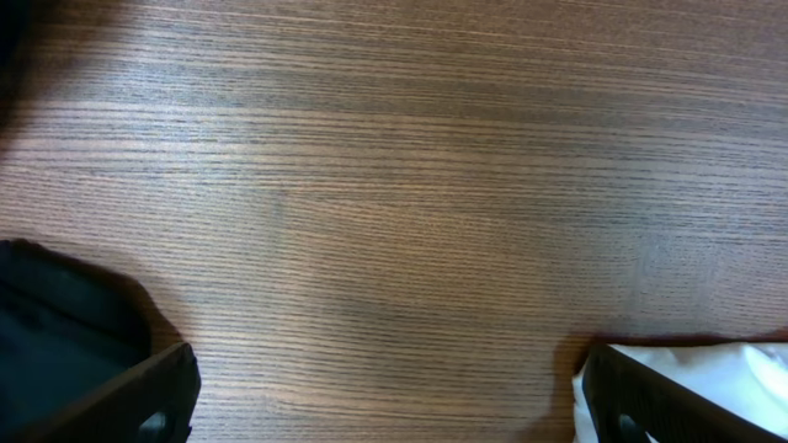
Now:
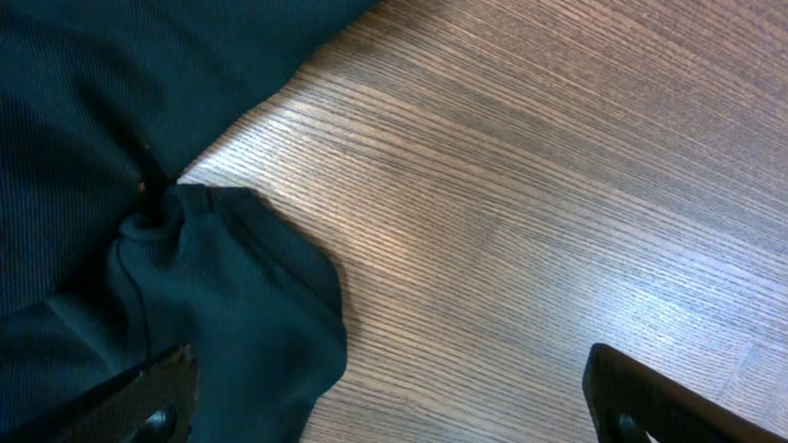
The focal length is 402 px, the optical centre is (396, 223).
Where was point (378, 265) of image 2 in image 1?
[176, 274]
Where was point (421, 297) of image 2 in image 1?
[234, 293]
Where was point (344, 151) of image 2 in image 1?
[92, 174]
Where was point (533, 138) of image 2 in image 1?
[285, 93]
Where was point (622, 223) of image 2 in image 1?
[428, 151]
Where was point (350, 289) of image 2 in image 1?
[158, 306]
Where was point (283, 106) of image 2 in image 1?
[12, 148]
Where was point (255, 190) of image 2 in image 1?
[22, 238]
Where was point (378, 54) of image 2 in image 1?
[83, 64]
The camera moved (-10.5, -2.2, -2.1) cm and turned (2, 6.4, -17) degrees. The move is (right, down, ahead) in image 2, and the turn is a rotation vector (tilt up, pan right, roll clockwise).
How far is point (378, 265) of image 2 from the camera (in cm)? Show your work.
Same point in image 1: (176, 274)
Lens distortion: small
With the camera's turn undone = (176, 274) rotated by (-2, -6.4, 17) degrees = (105, 214)
Disparity in x = 105 - 378 = -273 px
Pixels from centre = 105 - 396 = -291 px
Depth = (focal length * move right - pixels from centre * move ahead) / disparity = (402 * (-10.5) - (-291) * (-2.1)) / (-273) = (-4221 - 611.1) / (-273) = -4832.1 / (-273) = 17.7 cm
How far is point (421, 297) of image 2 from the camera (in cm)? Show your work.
Same point in image 1: (234, 293)
Lens distortion: small
With the camera's turn undone = (234, 293) rotated by (-2, -6.4, 17) degrees = (162, 251)
Disparity in x = 162 - 421 = -259 px
Pixels from centre = 162 - 396 = -234 px
Depth = (focal length * move right - pixels from centre * move ahead) / disparity = (402 * (-10.5) - (-234) * (-2.1)) / (-259) = (-4221 - 491.4) / (-259) = -4712.4 / (-259) = 18.2 cm
